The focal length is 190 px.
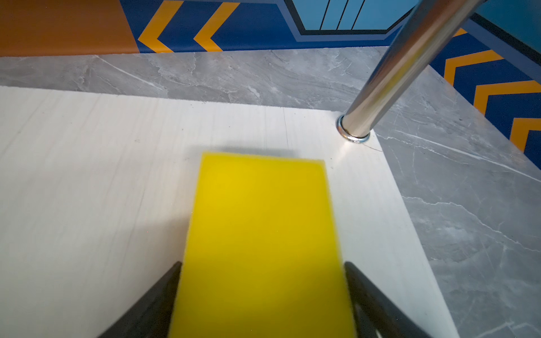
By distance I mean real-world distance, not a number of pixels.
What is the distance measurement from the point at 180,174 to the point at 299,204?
0.265 ft

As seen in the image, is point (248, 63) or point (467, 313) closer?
point (467, 313)

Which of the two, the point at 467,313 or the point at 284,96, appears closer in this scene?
the point at 467,313

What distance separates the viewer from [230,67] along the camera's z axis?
0.296m

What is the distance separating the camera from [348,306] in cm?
7.6

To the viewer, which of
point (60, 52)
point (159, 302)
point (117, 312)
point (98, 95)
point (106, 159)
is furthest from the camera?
point (60, 52)

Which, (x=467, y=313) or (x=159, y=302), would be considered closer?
(x=159, y=302)

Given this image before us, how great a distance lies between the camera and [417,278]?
0.373 feet

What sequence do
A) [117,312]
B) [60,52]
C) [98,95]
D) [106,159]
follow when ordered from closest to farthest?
1. [117,312]
2. [106,159]
3. [98,95]
4. [60,52]

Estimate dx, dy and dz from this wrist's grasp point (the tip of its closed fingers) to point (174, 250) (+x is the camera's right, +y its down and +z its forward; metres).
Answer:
(-0.048, -0.007, 0.010)

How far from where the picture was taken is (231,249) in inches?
3.19

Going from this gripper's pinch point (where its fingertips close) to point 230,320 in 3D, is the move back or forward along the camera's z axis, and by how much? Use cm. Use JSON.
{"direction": "back", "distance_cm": 2.5}

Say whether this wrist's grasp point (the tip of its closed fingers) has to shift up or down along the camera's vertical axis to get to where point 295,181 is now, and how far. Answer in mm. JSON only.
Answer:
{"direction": "up", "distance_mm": 43}

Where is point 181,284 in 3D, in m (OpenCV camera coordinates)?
(-0.032, 0.043, 0.073)

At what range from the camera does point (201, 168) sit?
9.8 centimetres

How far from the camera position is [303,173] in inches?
4.11

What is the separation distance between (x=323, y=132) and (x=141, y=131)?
144 mm

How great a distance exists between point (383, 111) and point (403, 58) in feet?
0.120

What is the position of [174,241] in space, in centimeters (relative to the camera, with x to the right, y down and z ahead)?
(-5.0, 4.0, 10.6)

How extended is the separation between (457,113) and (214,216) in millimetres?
427

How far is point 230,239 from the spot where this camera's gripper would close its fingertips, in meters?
0.027

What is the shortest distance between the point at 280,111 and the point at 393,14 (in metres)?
0.408

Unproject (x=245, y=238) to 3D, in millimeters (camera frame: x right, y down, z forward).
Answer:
(-8, 30, 84)

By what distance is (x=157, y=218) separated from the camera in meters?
0.111

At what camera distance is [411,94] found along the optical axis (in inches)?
12.79

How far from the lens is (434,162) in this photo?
0.831 ft

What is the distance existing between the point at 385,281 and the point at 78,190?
18.9 cm
